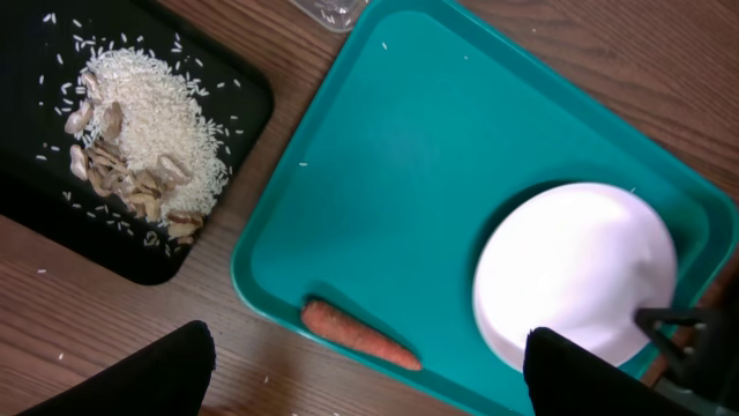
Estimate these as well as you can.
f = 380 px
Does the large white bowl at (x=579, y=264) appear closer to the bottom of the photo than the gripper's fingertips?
No.
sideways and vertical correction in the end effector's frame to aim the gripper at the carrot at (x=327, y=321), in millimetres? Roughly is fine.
Left: 36 millimetres / down: 151 millimetres.
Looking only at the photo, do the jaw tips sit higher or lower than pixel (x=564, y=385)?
Higher.
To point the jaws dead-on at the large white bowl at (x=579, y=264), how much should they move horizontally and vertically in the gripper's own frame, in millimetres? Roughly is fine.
Right: 200 millimetres / down: 132 millimetres.
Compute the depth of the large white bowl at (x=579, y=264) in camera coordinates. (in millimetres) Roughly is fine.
Approximately 356 millimetres.
